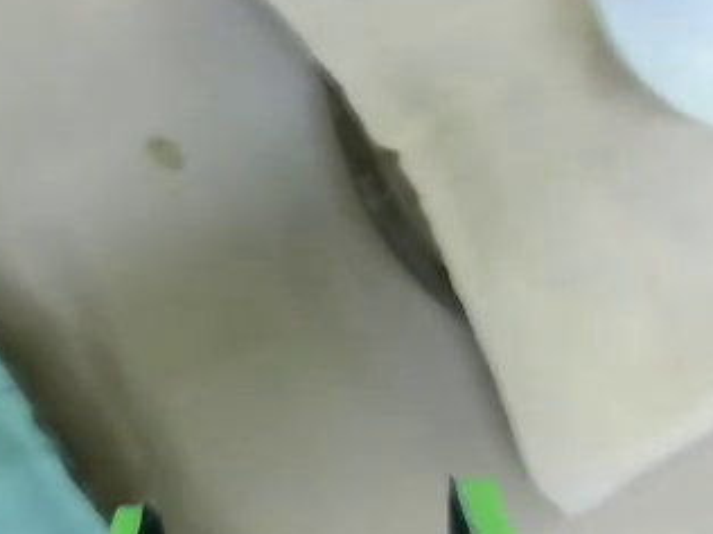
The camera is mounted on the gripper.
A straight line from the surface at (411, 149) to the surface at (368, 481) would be 15 centimeters long.
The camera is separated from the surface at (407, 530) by 37 centimeters.
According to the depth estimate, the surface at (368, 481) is 36 centimeters from the camera.
